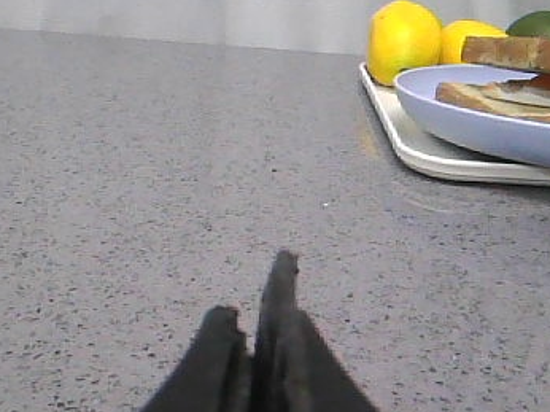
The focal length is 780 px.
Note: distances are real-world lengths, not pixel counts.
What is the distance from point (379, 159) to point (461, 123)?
0.064 metres

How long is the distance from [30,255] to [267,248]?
0.106 m

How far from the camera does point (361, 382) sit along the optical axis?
273 mm

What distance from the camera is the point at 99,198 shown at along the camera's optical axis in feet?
1.330

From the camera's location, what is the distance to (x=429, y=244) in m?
0.381

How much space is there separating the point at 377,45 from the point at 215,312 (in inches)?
21.31

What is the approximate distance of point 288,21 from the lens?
77.0 cm

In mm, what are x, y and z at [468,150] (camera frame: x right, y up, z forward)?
(121, 35, 489)

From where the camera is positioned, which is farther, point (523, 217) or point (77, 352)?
point (523, 217)

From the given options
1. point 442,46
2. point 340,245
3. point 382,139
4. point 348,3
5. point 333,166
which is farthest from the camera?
point 348,3

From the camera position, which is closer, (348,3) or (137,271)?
(137,271)

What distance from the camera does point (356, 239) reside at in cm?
38.0

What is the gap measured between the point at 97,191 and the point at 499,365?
0.225 meters

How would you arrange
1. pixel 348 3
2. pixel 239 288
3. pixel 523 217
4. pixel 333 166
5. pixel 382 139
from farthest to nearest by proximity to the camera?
pixel 348 3
pixel 382 139
pixel 333 166
pixel 523 217
pixel 239 288

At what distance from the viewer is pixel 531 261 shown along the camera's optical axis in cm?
37.1

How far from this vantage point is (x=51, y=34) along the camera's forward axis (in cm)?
76.5

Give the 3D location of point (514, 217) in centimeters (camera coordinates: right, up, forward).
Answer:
(12.8, -0.6, 42.0)

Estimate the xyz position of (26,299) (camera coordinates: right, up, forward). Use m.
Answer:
(-0.098, -0.037, 0.307)

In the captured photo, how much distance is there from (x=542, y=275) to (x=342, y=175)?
0.139 meters

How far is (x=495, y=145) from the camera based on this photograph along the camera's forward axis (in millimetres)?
439

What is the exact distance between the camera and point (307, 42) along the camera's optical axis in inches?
30.68

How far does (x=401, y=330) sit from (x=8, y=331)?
14.8 centimetres
